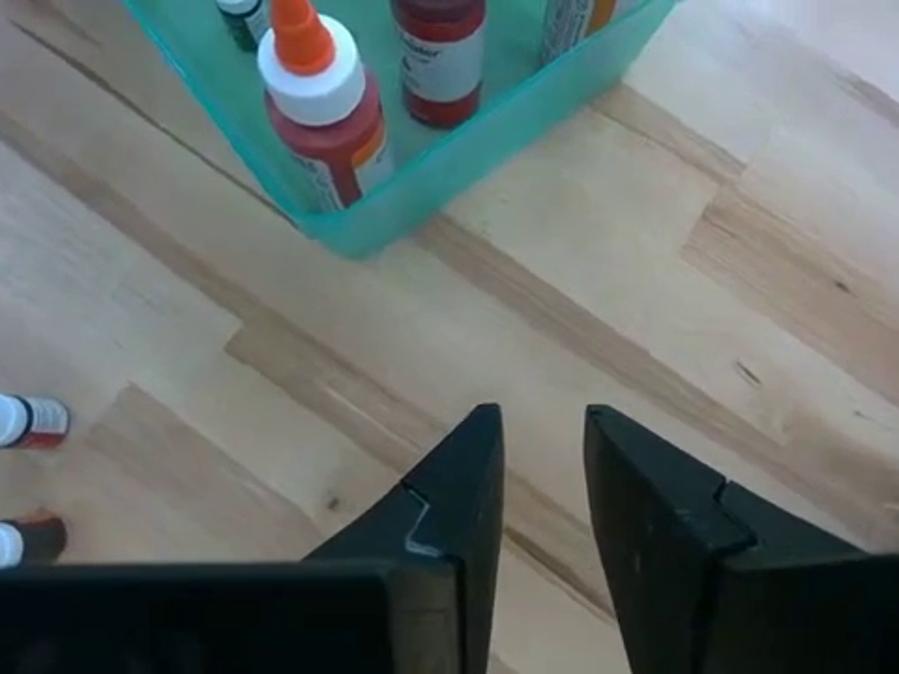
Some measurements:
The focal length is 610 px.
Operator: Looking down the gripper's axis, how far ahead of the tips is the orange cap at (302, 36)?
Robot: 7.4 centimetres
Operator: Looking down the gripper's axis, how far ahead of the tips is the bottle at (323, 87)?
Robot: 8.0 centimetres
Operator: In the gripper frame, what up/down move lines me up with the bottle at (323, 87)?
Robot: Up by 6.1 centimetres
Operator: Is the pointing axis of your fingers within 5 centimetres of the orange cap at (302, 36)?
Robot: No
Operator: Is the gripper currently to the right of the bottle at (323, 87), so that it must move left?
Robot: Yes
